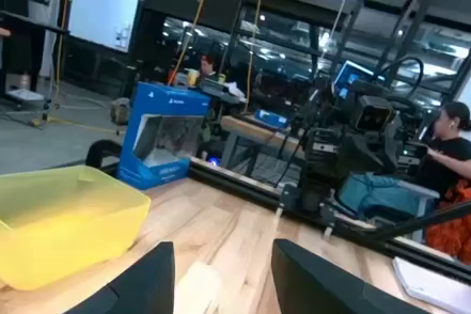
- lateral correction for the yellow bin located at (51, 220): left: 18.9 centimetres
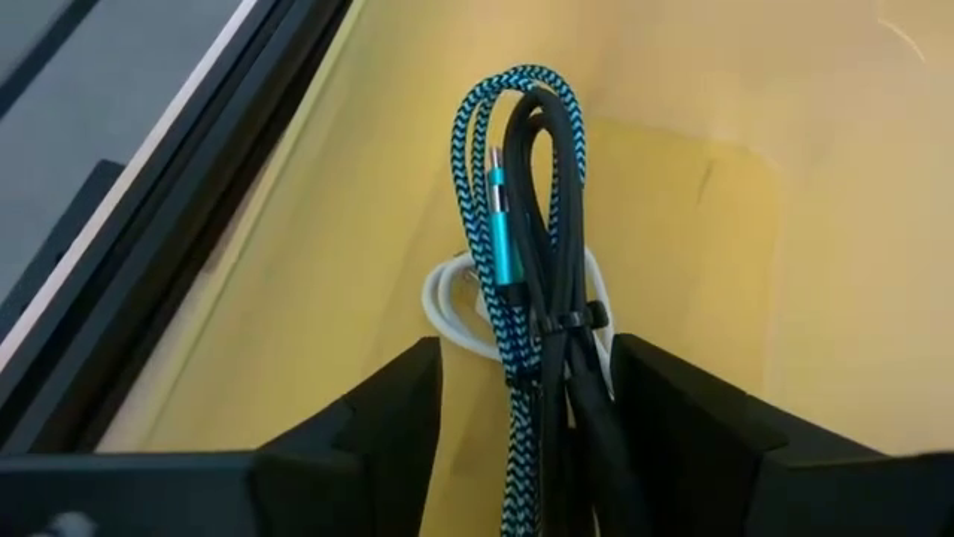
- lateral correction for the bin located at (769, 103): right: 8.7 centimetres
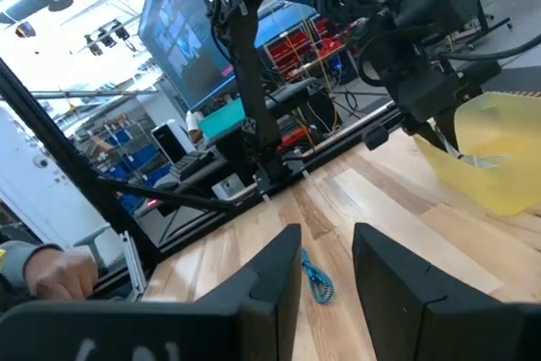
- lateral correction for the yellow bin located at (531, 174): right: 22.4 centimetres
